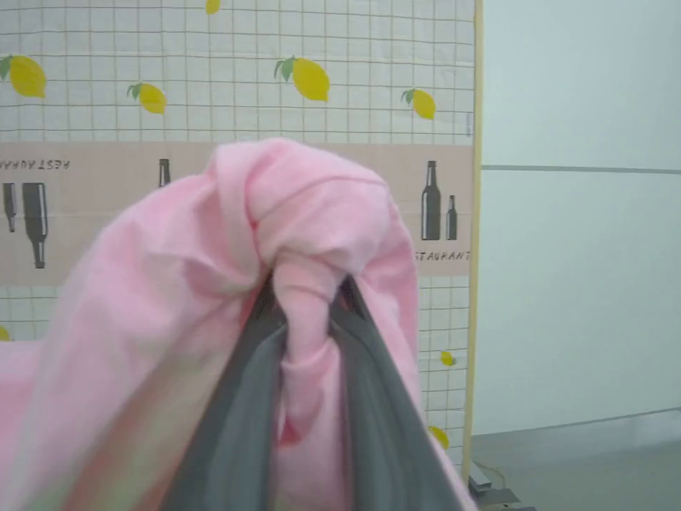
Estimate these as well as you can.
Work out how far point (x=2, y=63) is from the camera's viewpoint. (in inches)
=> About 23.8 inches.
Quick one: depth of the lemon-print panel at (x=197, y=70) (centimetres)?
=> About 69.5 centimetres.
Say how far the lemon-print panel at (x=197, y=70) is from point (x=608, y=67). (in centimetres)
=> About 118.0 centimetres.
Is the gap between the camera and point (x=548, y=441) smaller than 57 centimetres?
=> No.
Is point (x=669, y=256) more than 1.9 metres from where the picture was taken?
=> No.
